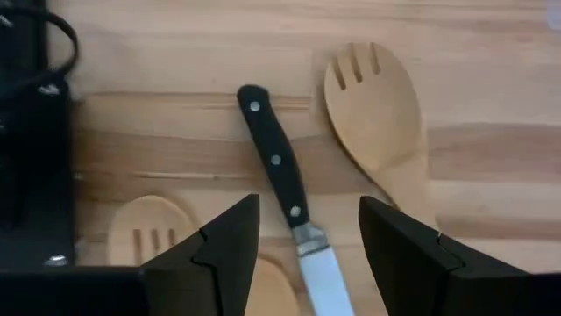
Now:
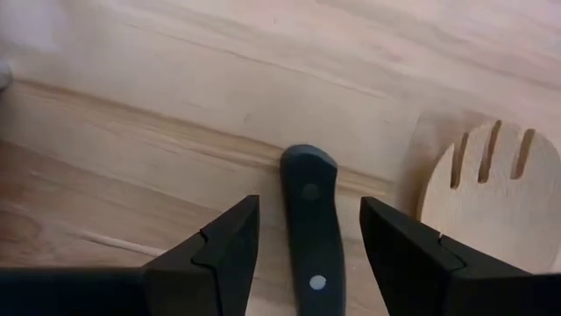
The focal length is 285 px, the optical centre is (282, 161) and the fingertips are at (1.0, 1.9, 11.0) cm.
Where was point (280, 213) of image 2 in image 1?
[247, 133]
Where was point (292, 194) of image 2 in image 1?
[247, 114]
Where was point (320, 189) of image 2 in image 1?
[260, 103]
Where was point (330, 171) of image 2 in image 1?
[264, 93]
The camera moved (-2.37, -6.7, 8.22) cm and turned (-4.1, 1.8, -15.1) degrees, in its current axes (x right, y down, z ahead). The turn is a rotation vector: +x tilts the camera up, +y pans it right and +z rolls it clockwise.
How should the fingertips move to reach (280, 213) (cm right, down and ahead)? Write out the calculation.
Same point in image 1: (247, 133)
Lens distortion: small
Without the rotation = (247, 133) rotated by (4.1, -1.8, 15.1) degrees = (249, 103)
Disparity in y = 103 - 213 = -110 px
Pixels from centre = 103 - 161 = -58 px
Depth = (focal length * move down - pixels from centre * move ahead) / disparity = (285 * (-6.7) - (-58) * 8.22) / (-110) = (-1909.5 - (-476.76)) / (-110) = -1432.74 / (-110) = 13.0 cm
Right of the camera = (x - centre x) * depth / focal length = (280 - 282) * 13.0 / 285 = -0.1 cm
Down from the camera = (y - centre y) * depth / focal length = (213 - 161) * 13.0 / 285 = 2.4 cm
Offset = (right, down, depth) - fingertips = (-0.1, 2.4, 13.0) - (1.0, 1.9, 11.0) = (-1.1, 0.5, 2.0) cm
Between the fingers? no
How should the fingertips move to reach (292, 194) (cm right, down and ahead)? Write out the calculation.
Same point in image 1: (247, 114)
Lens distortion: small
Without the rotation = (247, 114) rotated by (4.1, -1.8, 15.1) degrees = (254, 84)
Disparity in y = 84 - 194 = -110 px
Pixels from centre = 84 - 161 = -77 px
Depth = (focal length * move down - pixels from centre * move ahead) / disparity = (285 * (-6.7) - (-77) * 8.22) / (-110) = (-1909.5 - (-632.94)) / (-110) = -1276.56 / (-110) = 11.6 cm
Right of the camera = (x - centre x) * depth / focal length = (292 - 282) * 11.6 / 285 = 0.4 cm
Down from the camera = (y - centre y) * depth / focal length = (194 - 161) * 11.6 / 285 = 1.3 cm
Offset = (right, down, depth) - fingertips = (0.4, 1.3, 11.6) - (1.0, 1.9, 11.0) = (-0.6, -0.6, 0.6) cm
Between the fingers? maybe
